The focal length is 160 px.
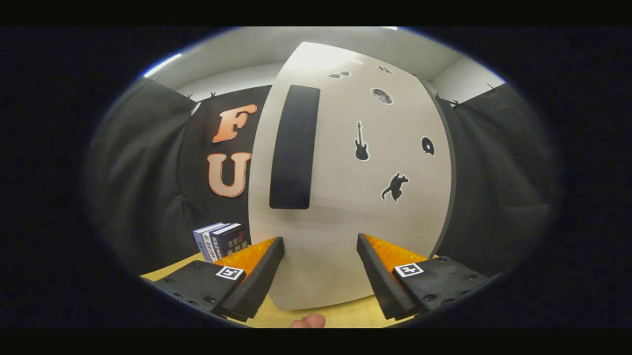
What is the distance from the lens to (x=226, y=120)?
2.823ft

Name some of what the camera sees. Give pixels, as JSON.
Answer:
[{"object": "person", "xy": [308, 321]}, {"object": "wooden table", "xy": [340, 316]}, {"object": "pale cabinet", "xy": [345, 217]}, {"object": "tall black handle strip", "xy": [295, 147]}]

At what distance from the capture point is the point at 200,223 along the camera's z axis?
2.796 ft

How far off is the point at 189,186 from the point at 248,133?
2.002 feet

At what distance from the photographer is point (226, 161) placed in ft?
2.737

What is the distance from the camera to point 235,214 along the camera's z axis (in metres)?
0.818

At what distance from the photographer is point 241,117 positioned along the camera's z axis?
2.790 feet

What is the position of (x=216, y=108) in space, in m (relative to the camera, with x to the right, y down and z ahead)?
(-0.754, -0.635, 0.887)

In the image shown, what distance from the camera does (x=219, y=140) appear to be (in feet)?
2.806

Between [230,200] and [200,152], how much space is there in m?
0.476

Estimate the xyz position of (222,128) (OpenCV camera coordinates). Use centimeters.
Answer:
(-62.4, -41.4, 85.9)

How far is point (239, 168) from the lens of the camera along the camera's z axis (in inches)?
32.47

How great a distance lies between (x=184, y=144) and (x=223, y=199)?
2.182ft

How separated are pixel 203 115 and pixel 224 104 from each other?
222mm

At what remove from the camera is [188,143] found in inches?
34.96
